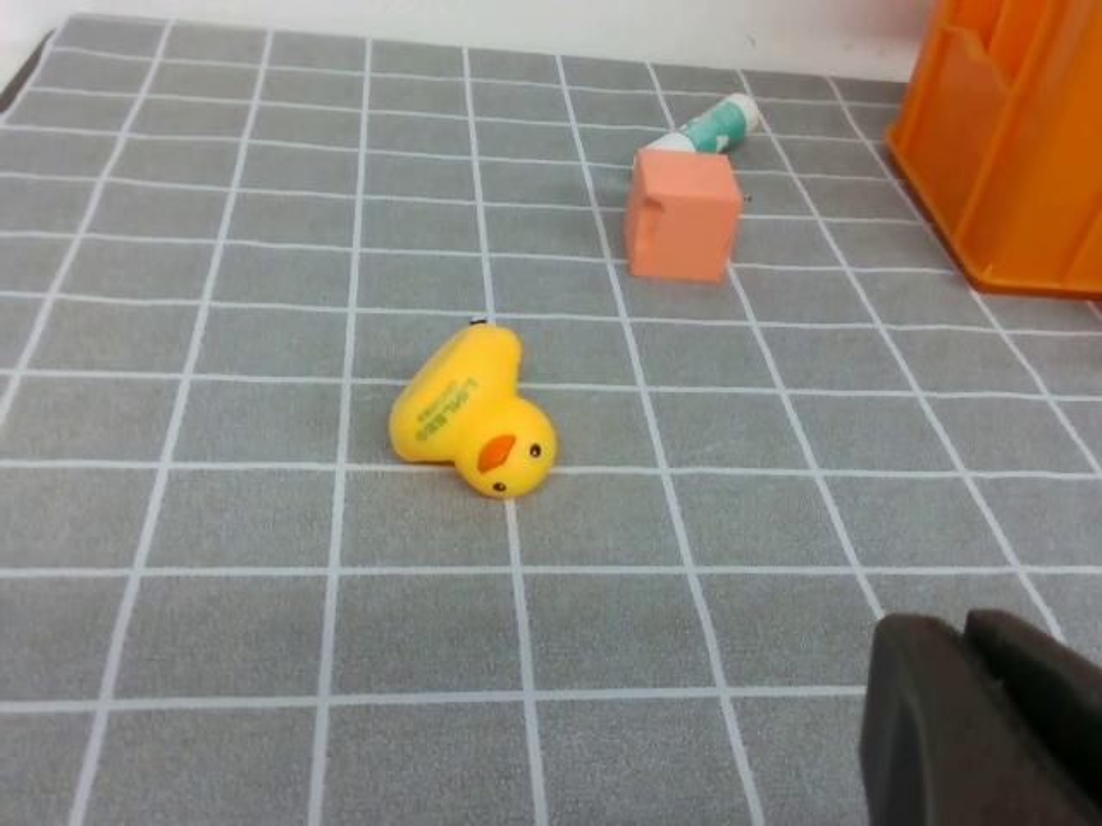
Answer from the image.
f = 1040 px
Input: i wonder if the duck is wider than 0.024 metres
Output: yep
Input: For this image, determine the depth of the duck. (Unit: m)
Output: 0.293
